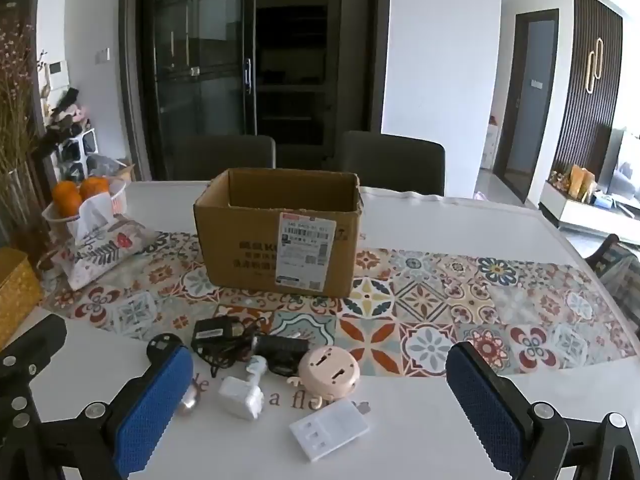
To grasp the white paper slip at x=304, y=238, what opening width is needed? About 7.4 cm.
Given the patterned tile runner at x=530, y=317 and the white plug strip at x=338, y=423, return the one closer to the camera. The white plug strip.
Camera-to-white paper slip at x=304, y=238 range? About 41.4 cm.
